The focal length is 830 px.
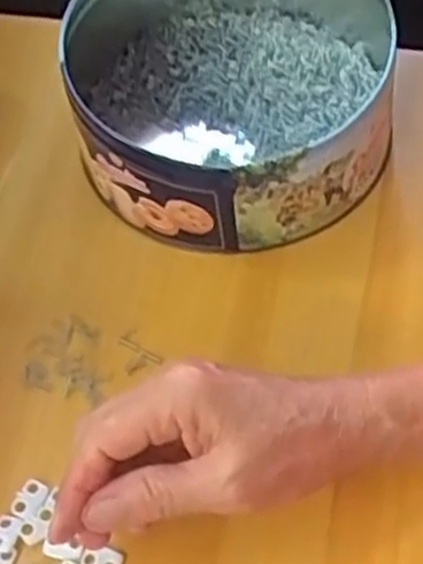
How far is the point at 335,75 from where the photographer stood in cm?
51.8

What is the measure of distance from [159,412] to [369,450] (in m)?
0.092

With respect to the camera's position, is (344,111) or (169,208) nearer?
(169,208)

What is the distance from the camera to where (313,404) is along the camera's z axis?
13.47 inches

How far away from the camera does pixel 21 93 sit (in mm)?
532

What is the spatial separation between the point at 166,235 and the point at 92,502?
0.170 m

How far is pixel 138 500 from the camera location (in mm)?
340

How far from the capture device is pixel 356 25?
525 mm

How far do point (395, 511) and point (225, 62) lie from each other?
1.004ft

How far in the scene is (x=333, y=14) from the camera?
1.772 ft

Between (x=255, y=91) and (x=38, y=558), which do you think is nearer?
(x=38, y=558)

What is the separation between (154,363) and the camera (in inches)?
16.83

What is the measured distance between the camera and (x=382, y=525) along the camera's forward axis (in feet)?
1.167

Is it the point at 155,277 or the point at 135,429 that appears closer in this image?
the point at 135,429

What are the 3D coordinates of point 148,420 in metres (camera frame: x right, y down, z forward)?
(-0.026, 0.057, 0.337)

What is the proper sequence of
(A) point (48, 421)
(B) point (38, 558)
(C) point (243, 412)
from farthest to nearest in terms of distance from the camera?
(A) point (48, 421) → (B) point (38, 558) → (C) point (243, 412)

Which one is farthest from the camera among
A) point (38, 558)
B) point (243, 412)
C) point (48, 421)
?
point (48, 421)

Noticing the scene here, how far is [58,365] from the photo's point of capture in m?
0.435

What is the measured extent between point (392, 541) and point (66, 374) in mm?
185

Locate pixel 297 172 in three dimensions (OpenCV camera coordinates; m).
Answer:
(0.043, -0.054, 0.416)

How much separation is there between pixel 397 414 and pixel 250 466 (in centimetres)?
6.8

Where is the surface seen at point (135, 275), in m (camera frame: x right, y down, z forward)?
(-0.041, -0.003, 0.455)

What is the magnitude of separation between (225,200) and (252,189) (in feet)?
0.051
